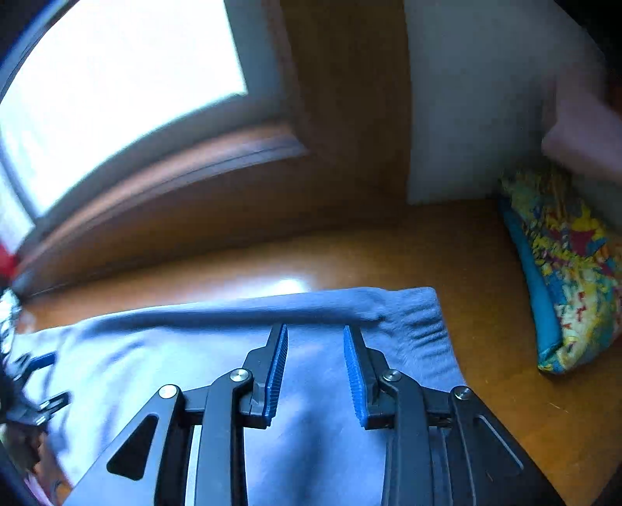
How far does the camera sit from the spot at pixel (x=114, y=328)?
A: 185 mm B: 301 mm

A

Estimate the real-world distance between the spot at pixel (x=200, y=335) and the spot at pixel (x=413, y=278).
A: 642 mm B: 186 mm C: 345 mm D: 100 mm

B

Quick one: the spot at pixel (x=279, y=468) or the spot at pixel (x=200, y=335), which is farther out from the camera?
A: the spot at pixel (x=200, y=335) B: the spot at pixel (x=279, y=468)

A

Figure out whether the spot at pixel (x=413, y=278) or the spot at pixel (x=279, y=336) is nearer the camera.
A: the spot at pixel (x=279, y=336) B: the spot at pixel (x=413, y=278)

A

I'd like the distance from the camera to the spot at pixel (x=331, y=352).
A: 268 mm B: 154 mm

B

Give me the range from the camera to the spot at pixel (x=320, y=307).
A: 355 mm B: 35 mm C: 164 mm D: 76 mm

C

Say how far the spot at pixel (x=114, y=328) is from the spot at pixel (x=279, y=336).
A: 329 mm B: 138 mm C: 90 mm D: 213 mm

D

